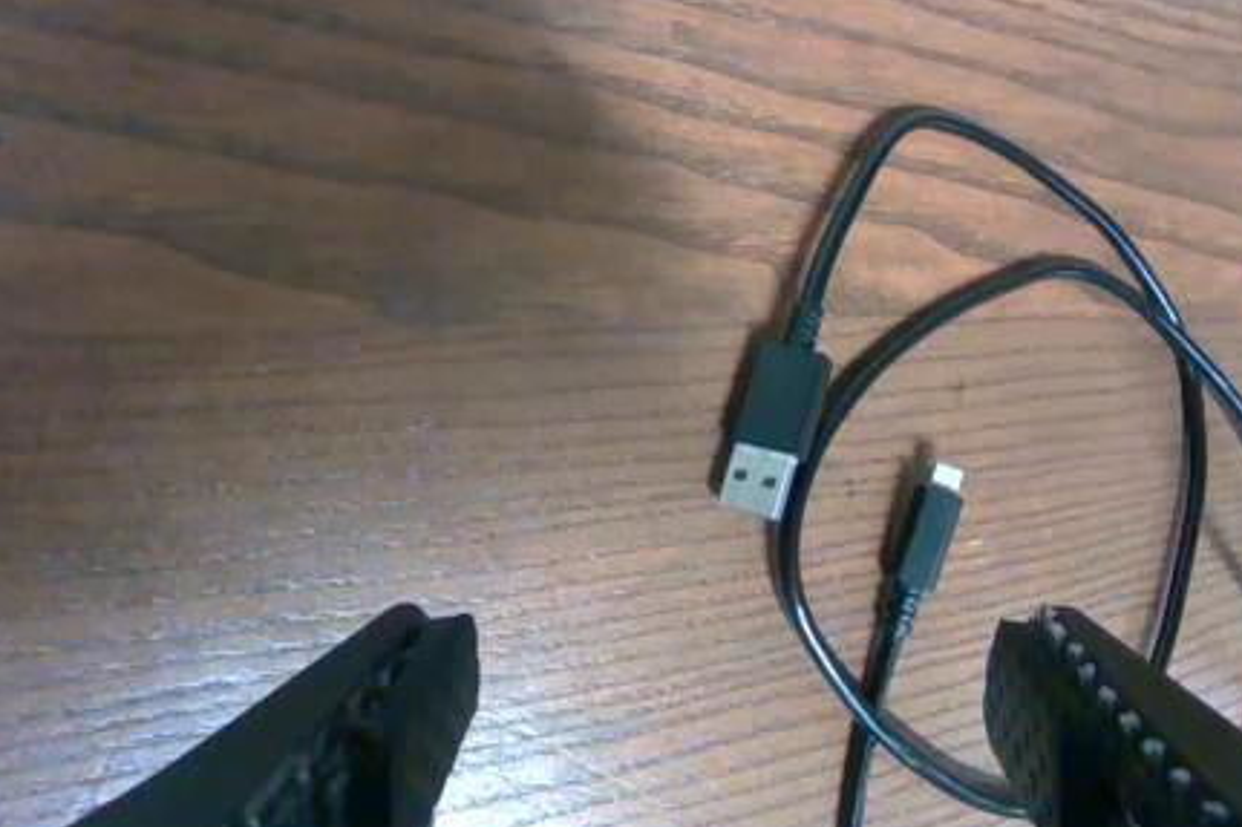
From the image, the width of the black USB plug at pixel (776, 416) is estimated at 15 mm.
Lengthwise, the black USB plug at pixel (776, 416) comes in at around 34 mm.
